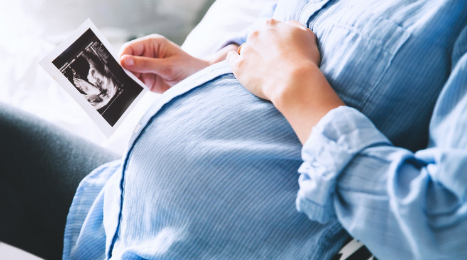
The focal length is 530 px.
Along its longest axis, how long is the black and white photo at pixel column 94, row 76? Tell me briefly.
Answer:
12.0 centimeters end to end.
